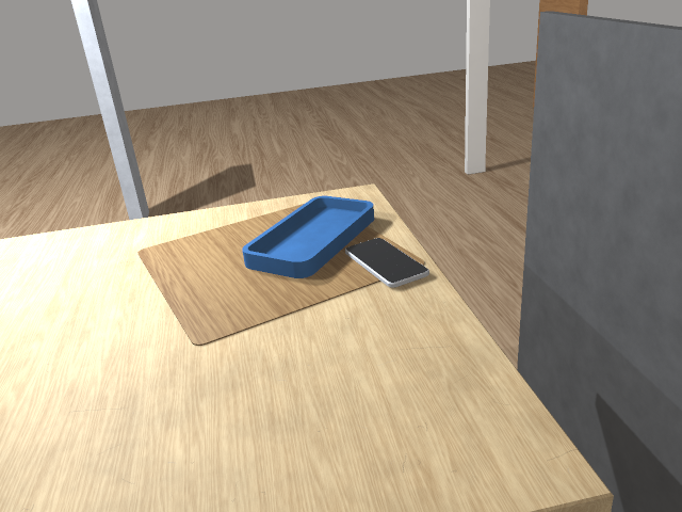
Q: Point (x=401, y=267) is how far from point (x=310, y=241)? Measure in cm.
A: 18
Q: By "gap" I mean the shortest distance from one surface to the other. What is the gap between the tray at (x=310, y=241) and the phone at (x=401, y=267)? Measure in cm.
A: 1
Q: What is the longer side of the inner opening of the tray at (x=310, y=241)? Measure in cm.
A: 23
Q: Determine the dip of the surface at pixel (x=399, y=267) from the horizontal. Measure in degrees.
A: 0
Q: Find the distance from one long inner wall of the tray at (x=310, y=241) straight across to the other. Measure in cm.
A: 11
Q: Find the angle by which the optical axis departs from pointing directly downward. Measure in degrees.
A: 63
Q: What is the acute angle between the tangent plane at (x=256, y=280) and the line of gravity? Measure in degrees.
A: 90
